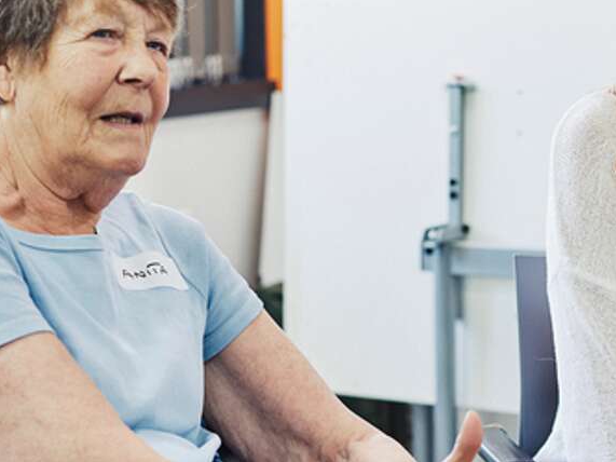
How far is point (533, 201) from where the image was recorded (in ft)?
10.3

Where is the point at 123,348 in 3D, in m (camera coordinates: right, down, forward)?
(-0.19, 0.12, 1.60)

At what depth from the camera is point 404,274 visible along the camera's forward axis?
3309 millimetres

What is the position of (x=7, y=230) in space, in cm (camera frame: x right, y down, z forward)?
(-30, 0, 158)

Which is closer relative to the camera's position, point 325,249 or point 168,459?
point 168,459

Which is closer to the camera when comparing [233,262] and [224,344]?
[224,344]

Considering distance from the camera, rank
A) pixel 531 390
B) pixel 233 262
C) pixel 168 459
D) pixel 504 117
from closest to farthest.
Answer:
1. pixel 168 459
2. pixel 531 390
3. pixel 504 117
4. pixel 233 262

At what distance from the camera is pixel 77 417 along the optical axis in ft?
4.78

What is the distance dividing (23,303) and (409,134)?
6.07 ft

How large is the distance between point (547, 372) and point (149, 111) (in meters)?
0.74

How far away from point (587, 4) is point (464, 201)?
470 millimetres

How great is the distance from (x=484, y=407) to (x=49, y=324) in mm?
1875

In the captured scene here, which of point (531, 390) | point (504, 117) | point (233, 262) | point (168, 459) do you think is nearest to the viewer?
point (168, 459)

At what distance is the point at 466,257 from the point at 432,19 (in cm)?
49

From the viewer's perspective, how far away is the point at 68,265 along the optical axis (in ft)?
5.28

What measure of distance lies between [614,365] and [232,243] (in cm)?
231

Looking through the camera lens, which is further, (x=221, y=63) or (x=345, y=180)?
(x=221, y=63)

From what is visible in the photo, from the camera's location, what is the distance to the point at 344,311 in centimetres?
340

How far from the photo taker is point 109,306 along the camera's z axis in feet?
5.28

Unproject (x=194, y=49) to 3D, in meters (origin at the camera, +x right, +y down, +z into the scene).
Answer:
(-0.29, -0.46, 4.00)

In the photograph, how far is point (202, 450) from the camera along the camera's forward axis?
1.66 meters

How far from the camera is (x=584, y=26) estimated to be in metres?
3.08

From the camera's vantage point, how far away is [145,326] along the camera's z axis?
5.37ft
